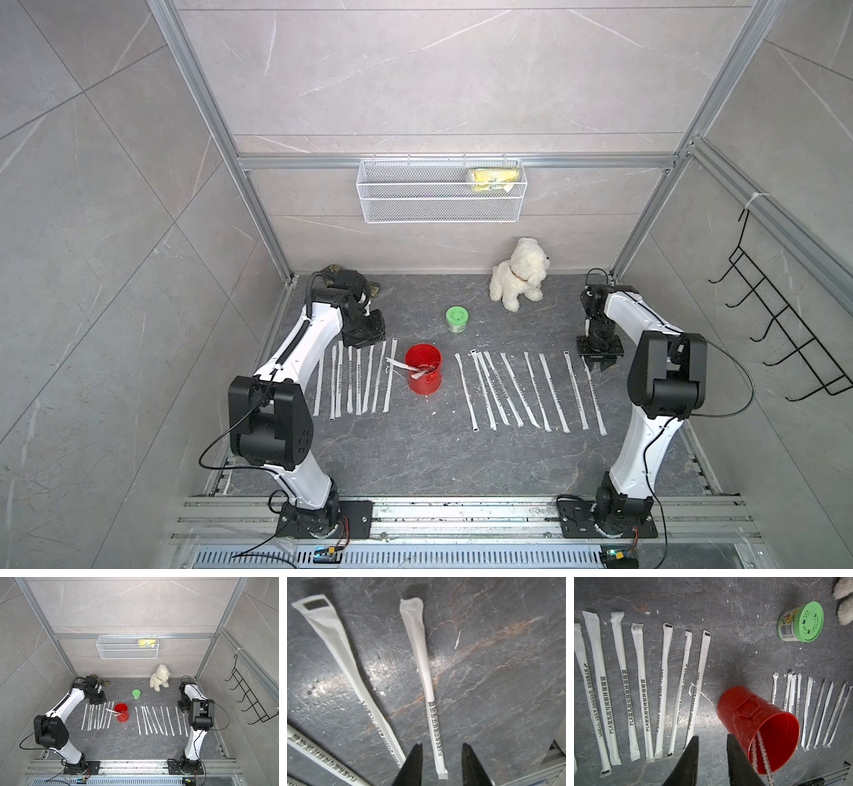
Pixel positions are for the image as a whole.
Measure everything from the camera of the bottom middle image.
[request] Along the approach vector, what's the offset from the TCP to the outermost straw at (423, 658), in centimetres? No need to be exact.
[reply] 4
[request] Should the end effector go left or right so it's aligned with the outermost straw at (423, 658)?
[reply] left
